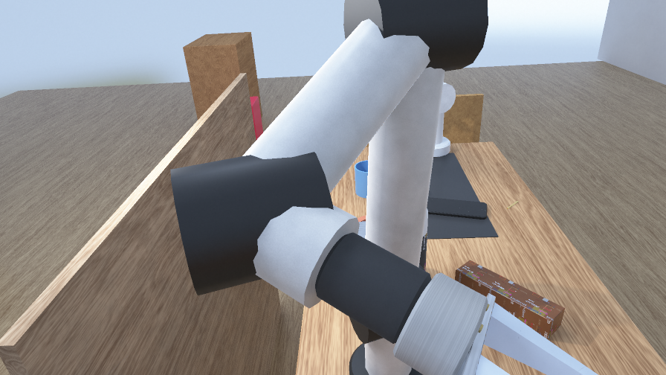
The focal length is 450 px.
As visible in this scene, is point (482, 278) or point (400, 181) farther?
point (482, 278)

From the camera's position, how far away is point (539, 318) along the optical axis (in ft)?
2.422

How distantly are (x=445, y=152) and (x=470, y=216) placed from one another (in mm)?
378

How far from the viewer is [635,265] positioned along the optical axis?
201.2 cm

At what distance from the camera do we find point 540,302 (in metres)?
0.760

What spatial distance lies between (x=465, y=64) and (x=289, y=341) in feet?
5.025

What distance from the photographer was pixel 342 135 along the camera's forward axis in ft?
1.072

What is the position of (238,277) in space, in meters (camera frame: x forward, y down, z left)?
(0.298, 0.060, 0.063)

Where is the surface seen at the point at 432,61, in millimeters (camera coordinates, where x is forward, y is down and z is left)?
(388, -110, -86)

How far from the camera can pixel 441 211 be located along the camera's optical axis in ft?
3.609

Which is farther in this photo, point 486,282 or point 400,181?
point 486,282

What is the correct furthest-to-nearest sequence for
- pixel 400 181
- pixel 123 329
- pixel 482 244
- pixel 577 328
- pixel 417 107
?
pixel 482 244 > pixel 577 328 > pixel 123 329 > pixel 400 181 > pixel 417 107

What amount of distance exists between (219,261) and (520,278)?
0.754 meters

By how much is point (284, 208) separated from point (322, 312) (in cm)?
57.9

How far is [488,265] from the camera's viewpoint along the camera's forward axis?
91.9cm

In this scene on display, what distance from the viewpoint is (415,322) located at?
0.812 feet

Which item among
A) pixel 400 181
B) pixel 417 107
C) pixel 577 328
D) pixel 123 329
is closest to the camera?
pixel 417 107

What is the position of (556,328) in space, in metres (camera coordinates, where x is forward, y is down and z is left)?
(0.752, 0.237, -0.376)

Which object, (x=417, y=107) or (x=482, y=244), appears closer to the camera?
(x=417, y=107)

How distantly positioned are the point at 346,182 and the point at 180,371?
669 mm

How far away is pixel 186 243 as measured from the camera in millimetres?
273

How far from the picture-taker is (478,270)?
845 millimetres

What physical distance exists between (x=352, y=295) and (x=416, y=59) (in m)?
0.203
